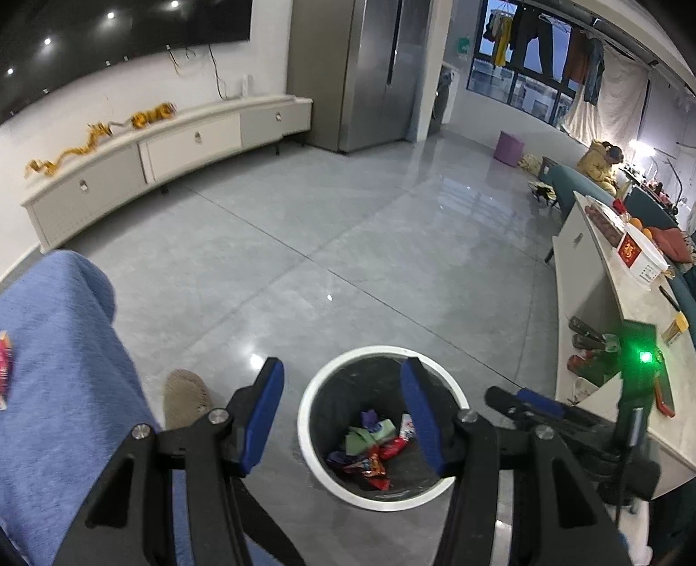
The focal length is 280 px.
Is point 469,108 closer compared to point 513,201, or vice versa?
point 513,201

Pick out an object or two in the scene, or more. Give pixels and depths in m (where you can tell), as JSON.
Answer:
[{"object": "low white table", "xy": [616, 303]}, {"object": "long TV cabinet", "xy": [168, 146], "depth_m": 1.006}, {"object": "tan slipper", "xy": [185, 394], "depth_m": 0.465}, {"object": "round white trash bin", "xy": [311, 405], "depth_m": 0.347}]

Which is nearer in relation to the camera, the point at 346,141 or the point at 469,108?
the point at 346,141

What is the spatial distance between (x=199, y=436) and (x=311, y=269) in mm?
861

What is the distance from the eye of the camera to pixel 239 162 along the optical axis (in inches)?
61.09

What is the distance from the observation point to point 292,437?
53.0 cm

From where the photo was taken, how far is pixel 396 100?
71.41 inches

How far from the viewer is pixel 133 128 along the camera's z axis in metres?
0.899

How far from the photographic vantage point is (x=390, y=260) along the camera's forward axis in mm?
1001

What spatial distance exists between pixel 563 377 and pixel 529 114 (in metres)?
3.545

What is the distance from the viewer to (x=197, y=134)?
1.107m

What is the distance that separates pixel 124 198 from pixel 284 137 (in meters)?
1.309

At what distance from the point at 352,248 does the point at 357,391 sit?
649 mm

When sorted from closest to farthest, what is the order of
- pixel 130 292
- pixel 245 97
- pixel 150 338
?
pixel 150 338 → pixel 130 292 → pixel 245 97

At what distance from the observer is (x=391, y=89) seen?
1.675m

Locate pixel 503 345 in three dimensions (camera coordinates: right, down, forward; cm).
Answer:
(50.6, 19.8, 77.9)

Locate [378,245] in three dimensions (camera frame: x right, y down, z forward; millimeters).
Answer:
(119, -148, 1064)

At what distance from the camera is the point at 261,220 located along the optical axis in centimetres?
109.7
